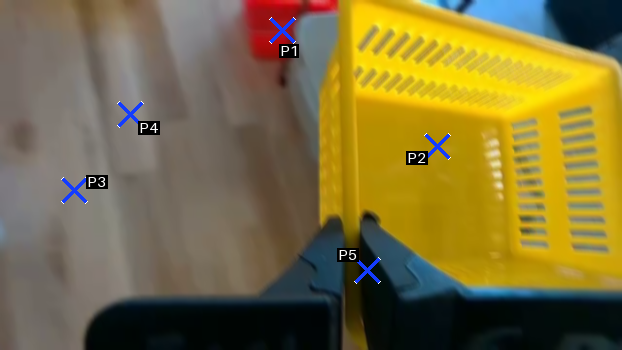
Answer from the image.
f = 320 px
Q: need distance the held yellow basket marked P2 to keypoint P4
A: approx. 0.315 m
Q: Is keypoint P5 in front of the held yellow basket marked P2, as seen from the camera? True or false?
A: true
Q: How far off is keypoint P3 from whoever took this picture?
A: approx. 0.303 m
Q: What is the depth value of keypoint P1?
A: approx. 0.393 m
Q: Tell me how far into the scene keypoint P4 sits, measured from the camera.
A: approx. 0.342 m
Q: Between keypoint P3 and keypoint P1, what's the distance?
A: approx. 0.289 m
